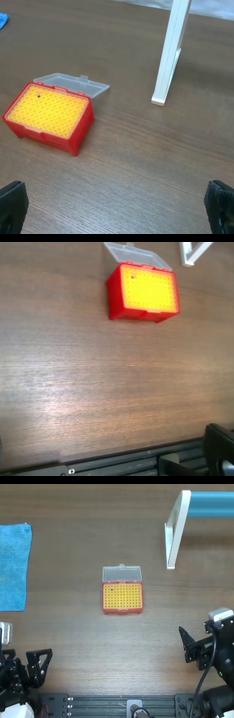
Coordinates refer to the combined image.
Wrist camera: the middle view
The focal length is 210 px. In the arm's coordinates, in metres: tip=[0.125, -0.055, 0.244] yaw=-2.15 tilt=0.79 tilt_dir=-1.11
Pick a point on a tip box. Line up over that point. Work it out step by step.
Tip box: at (144, 292)
Going straight down, the gripper lands at: (30, 409)
Error right in the image ≈ 0.168 m
Error up in the image ≈ 0.205 m
Image right, in the arm's axes = (cos(yaw), sin(yaw)) = (cos(-2.15), sin(-2.15)) = (-0.547, -0.837)
Image up, in the arm's axes = (-sin(yaw), cos(yaw)) = (0.837, -0.547)
Move = error right · image right + error up · image up = 0.168 · (-0.547, -0.837) + 0.205 · (0.837, -0.547) = (0.080, -0.253) m
New position = tip + move = (0.125, -0.055) + (0.080, -0.253) = (0.205, -0.308) m
Length of the move = √(0.080² + (-0.253)²) = 0.265 m
Lined up already (within 0.02 m)? 0.265 ≥ 0.02, so no
